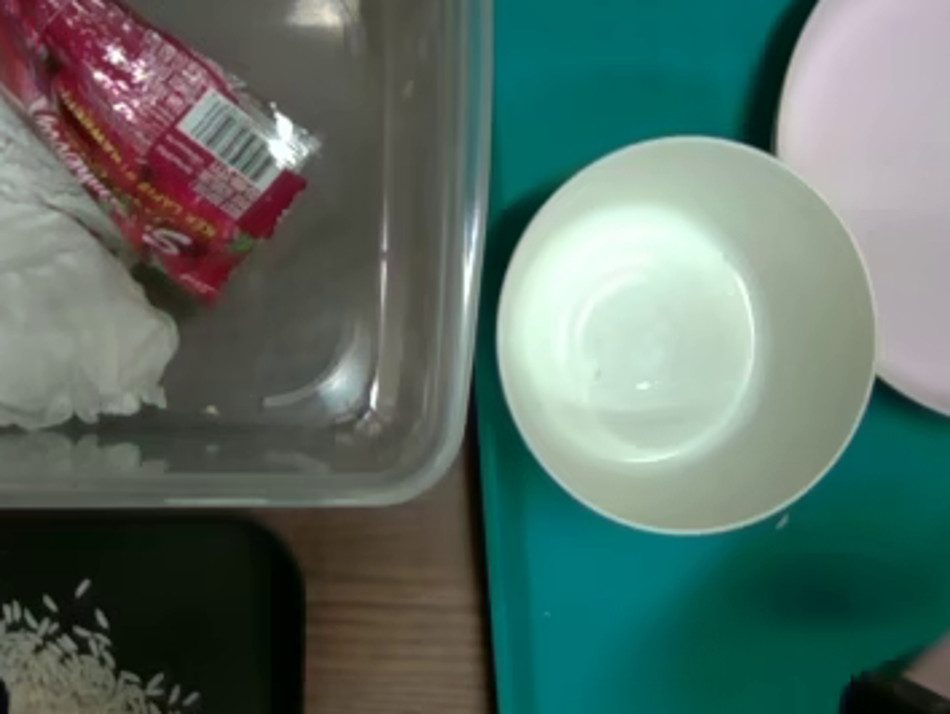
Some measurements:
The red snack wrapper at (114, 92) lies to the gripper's left.
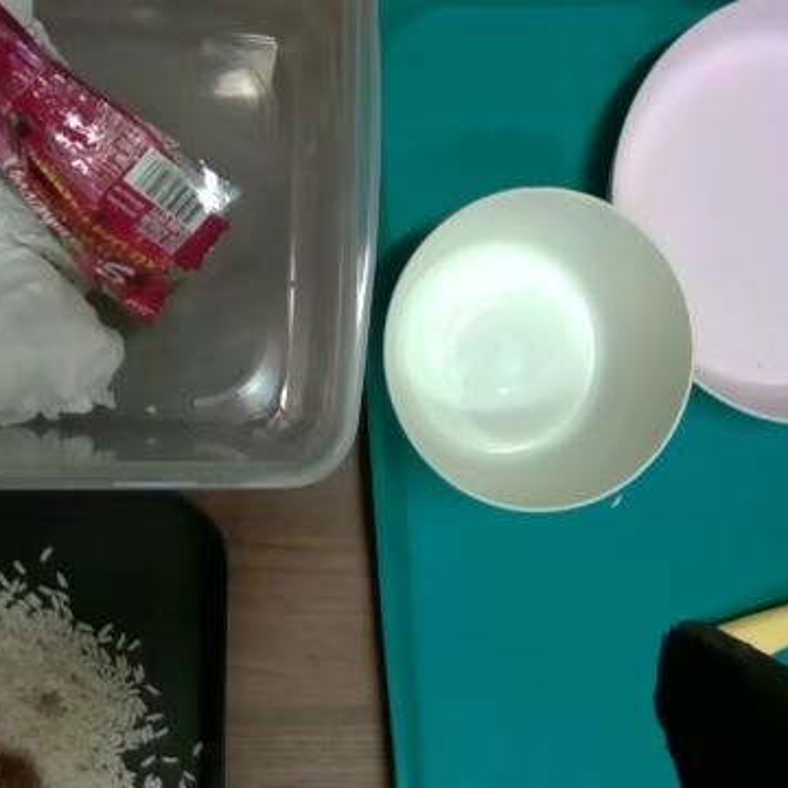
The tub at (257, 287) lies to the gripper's left.
